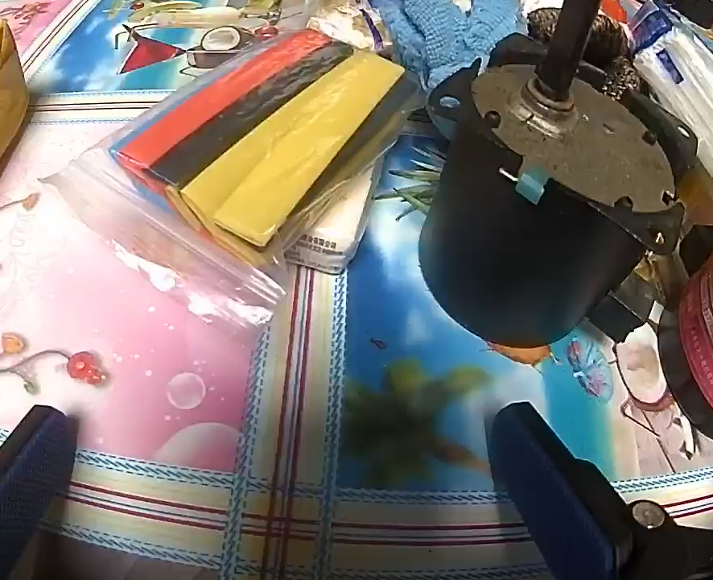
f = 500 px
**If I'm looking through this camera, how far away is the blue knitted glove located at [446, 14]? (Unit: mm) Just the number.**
130

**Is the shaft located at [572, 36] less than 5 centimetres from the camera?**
no

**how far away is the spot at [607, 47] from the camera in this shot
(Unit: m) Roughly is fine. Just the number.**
0.12

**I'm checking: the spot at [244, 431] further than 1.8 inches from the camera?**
yes

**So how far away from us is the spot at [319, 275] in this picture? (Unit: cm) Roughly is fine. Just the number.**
14

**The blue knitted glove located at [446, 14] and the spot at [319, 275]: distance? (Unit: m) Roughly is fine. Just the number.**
0.09

